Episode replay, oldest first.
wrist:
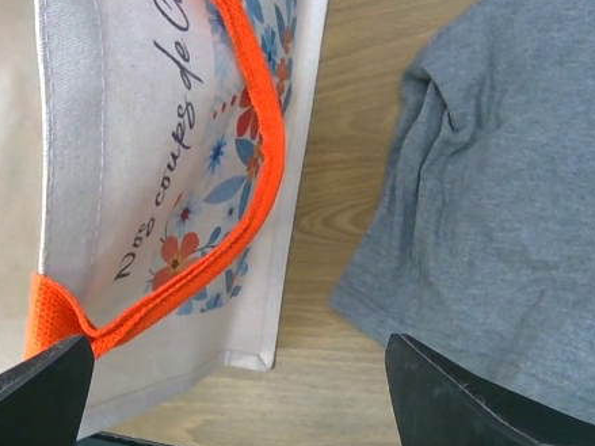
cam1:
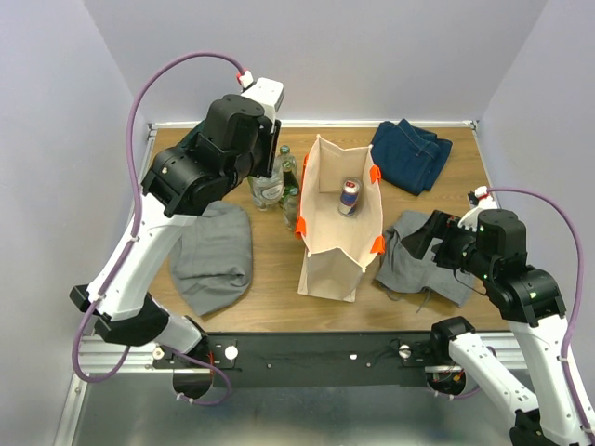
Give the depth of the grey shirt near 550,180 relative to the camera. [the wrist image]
28.4 centimeters.
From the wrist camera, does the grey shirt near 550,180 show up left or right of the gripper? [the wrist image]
Right.
